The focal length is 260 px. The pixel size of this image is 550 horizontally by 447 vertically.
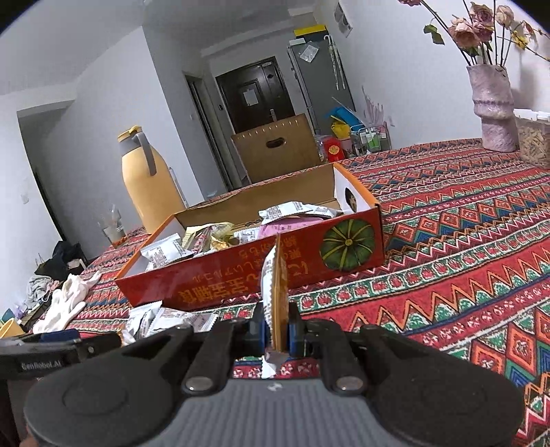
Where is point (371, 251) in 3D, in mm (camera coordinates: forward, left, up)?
(249, -97, -4)

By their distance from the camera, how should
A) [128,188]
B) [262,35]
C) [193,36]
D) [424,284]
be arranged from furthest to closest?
[262,35]
[193,36]
[128,188]
[424,284]

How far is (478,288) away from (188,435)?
0.802ft

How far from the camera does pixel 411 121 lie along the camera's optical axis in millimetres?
1265

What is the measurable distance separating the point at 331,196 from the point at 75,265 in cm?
248.8

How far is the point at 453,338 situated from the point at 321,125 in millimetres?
3024

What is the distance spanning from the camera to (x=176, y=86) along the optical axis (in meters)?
2.549

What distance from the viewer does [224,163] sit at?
3.729 metres

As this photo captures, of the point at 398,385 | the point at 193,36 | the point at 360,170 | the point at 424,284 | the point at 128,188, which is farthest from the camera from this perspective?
the point at 193,36

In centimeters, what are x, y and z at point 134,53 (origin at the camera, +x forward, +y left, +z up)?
(195.1, 162.7, 224.2)

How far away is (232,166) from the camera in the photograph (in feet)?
13.111

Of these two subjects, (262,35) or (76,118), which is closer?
(76,118)

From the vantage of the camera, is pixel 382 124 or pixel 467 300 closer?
pixel 467 300

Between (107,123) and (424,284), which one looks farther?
(107,123)

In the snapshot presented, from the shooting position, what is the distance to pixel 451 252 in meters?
0.231

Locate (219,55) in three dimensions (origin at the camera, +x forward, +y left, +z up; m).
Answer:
(3.624, 1.030, 3.539)

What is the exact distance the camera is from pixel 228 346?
0.253 feet

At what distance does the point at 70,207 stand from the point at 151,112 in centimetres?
204.9

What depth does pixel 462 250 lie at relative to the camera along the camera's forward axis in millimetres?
226

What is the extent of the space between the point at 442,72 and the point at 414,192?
87.1 cm

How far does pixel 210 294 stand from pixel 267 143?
1.059 metres

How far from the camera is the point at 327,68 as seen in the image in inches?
94.12

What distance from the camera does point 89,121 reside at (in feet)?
7.654
